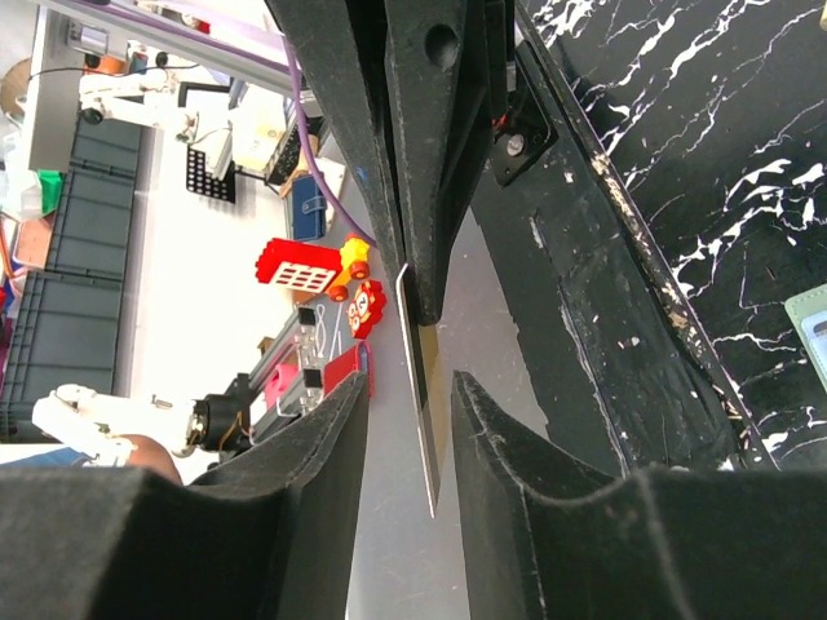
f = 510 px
Along the viewing direction, how far away is the grey-green bifold card holder at x=808, y=306?
1) 0.173 m 2) 0.259 m
Answer:
2
Is it a move to the right to line the TCP up with the grey-green bifold card holder at x=808, y=306?
1) No 2) Yes
Answer:
2
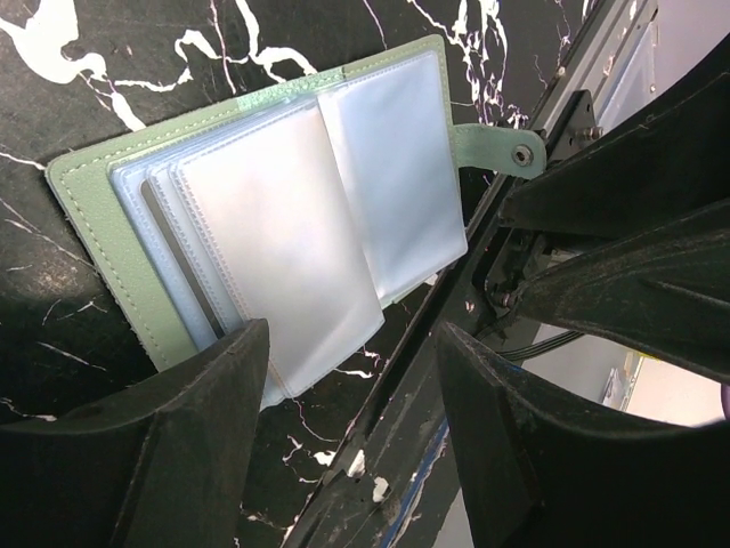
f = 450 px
Along the viewing direction, how far away is the grey-green bifold card holder at x=294, y=204?
1) 0.151 m 2) 0.073 m
Answer:
1
Is it a move to the right to line the TCP up with the grey-green bifold card holder at x=294, y=204?
1) Yes 2) No
Answer:
2
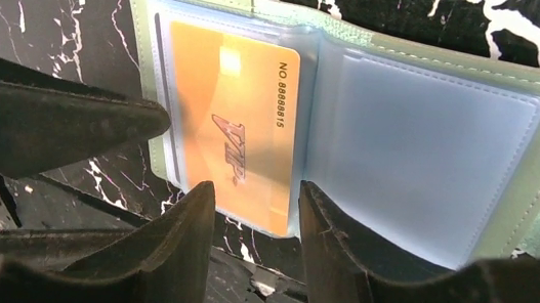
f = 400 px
Along the viewing direction, how far away is the grey-green bifold card holder at x=440, y=145?
1) 0.029 m 2) 0.014 m 3) 0.060 m 4) 0.125 m
Answer:
4
Is it a move to the right to line the TCP up with the grey-green bifold card holder at x=440, y=145?
1) No 2) Yes
Answer:
2
